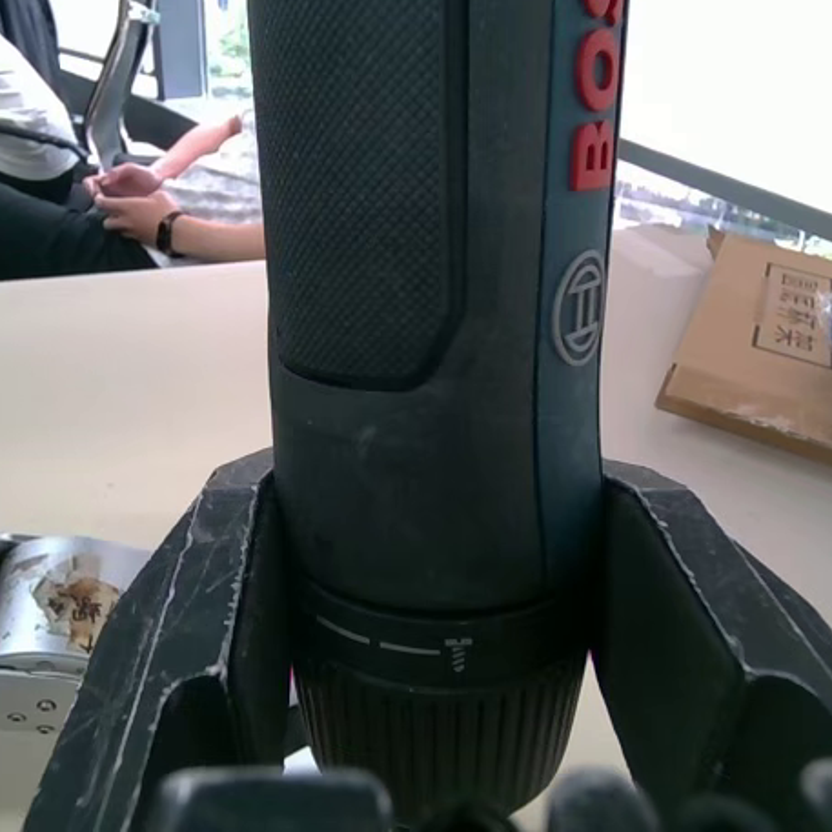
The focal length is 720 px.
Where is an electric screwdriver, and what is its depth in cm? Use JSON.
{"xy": [439, 93], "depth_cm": 5.9}
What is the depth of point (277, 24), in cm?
6.3
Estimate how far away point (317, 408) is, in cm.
7.1
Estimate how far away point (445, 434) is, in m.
0.07
